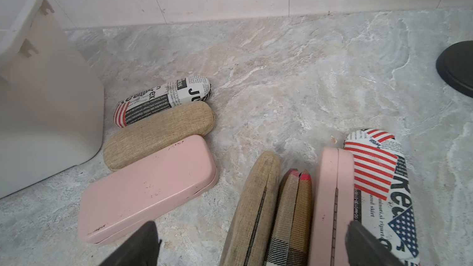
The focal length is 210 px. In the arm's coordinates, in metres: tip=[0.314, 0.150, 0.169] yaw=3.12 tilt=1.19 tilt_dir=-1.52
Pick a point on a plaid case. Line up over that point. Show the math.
Plaid case: pixel (289, 220)
Where the gripper would land: (270, 264)
Gap right in the picture ≈ 0.019 m
Gap up in the picture ≈ 0.030 m
Picture right, in the arm's axes = (cos(yaw), sin(yaw)) = (cos(3.12), sin(3.12)) = (-1.000, 0.022)
Picture up, in the arm's axes = (-sin(yaw), cos(yaw)) = (-0.022, -1.000)
Move = gap right × picture right + gap up × picture up = 0.019 × (-1.000, 0.022) + 0.030 × (-0.022, -1.000) = (-0.020, -0.030) m
Goal = tip + move = (0.314, 0.150) + (-0.020, -0.030) = (0.294, 0.120) m
Distance to move = √((-0.020)² + (-0.030)²) = 0.036 m
Already lined up (within 0.02 m)? 0.036 ≥ 0.02, so no
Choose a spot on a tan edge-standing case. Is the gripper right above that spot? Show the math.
Tan edge-standing case: pixel (257, 203)
Where the gripper would land: (270, 264)
Gap right in the picture ≈ -0.009 m
Gap up in the picture ≈ 0.046 m
Picture right, in the arm's axes = (cos(yaw), sin(yaw)) = (cos(3.12), sin(3.12)) = (-1.000, 0.022)
Picture up, in the arm's axes = (-sin(yaw), cos(yaw)) = (-0.022, -1.000)
Move = gap right × picture right + gap up × picture up = -0.009 × (-1.000, 0.022) + 0.046 × (-0.022, -1.000) = (0.008, -0.046) m
Goal = tip + move = (0.314, 0.150) + (0.008, -0.046) = (0.322, 0.104) m
Distance to move = √(0.008² + (-0.046)²) = 0.047 m
Lined up (within 0.02 m)? 0.047 ≥ 0.02, so no
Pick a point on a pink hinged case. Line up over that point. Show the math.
Pink hinged case: pixel (332, 203)
Where the gripper would land: (270, 264)
Gap right in the picture ≈ 0.056 m
Gap up in the picture ≈ 0.038 m
Picture right, in the arm's axes = (cos(yaw), sin(yaw)) = (cos(3.12), sin(3.12)) = (-1.000, 0.022)
Picture up, in the arm's axes = (-sin(yaw), cos(yaw)) = (-0.022, -1.000)
Move = gap right × picture right + gap up × picture up = 0.056 × (-1.000, 0.022) + 0.038 × (-0.022, -1.000) = (-0.057, -0.037) m
Goal = tip + move = (0.314, 0.150) + (-0.057, -0.037) = (0.257, 0.113) m
Distance to move = √((-0.057)² + (-0.037)²) = 0.068 m
Already lined up (within 0.02 m)? 0.068 ≥ 0.02, so no
